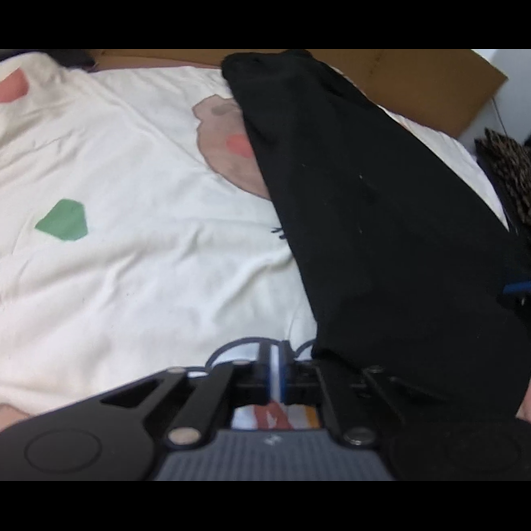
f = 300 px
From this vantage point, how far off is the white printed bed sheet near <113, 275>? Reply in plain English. The white printed bed sheet near <113, 275> has a depth from the camera of 17.7 cm.
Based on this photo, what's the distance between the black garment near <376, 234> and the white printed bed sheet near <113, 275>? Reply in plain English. distance from the black garment near <376, 234> to the white printed bed sheet near <113, 275> is roughly 20.7 cm
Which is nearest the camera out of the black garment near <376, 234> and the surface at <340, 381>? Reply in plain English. Of the black garment near <376, 234> and the surface at <340, 381>, the camera is closer to the surface at <340, 381>.
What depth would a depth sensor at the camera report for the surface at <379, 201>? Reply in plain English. The z-distance from the camera to the surface at <379, 201> is 26.3 cm.
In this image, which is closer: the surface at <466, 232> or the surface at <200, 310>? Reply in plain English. Comparing the surface at <466, 232> with the surface at <200, 310>, the nearer to the camera is the surface at <200, 310>.
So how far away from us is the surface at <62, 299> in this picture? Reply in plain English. From the viewpoint of this photo, the surface at <62, 299> is 15.6 cm away.
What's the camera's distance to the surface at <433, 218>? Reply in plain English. As far as I can tell, the surface at <433, 218> is 28.5 cm from the camera.
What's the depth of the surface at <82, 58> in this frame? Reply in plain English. The surface at <82, 58> lies at roughly 33.3 cm from the camera.
